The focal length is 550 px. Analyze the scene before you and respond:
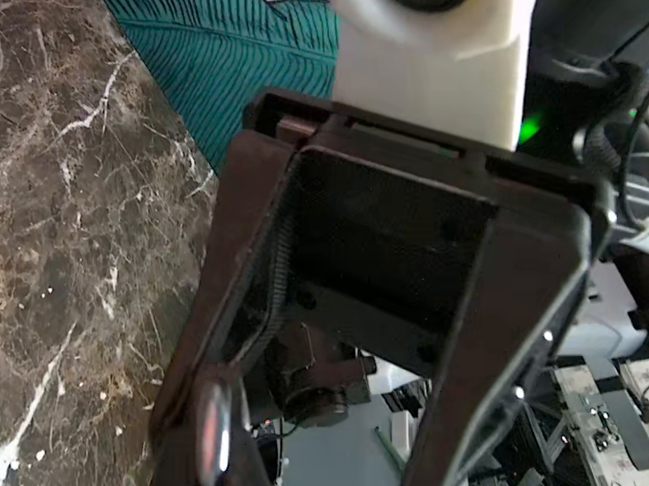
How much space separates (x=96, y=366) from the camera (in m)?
0.408

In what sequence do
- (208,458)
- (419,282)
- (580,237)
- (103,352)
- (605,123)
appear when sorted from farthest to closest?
1. (103,352)
2. (605,123)
3. (419,282)
4. (580,237)
5. (208,458)

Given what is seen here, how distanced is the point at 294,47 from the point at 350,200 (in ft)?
1.806

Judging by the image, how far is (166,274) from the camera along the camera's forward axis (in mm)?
522

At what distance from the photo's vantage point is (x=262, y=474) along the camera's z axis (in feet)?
0.285

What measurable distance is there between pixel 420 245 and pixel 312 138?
0.040 meters

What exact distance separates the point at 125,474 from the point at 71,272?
140mm

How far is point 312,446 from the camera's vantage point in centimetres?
68.1

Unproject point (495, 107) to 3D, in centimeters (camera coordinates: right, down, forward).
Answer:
(4.1, -3.3, 14.9)

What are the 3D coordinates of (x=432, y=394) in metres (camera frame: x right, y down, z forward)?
(0.020, 0.027, 0.127)

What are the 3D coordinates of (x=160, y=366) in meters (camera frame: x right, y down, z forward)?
(-0.143, 0.097, 0.477)

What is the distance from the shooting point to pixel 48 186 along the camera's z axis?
1.340 ft

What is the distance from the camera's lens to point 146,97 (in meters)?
0.586

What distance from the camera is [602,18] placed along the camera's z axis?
0.190m

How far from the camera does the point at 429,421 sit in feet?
0.404

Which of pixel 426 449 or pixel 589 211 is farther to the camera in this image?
pixel 589 211

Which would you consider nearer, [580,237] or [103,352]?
[580,237]

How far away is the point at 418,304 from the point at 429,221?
3.1cm

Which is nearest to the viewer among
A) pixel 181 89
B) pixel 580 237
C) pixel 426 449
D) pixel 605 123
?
pixel 426 449

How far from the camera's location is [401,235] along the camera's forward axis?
0.530ft

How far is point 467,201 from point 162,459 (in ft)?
0.309
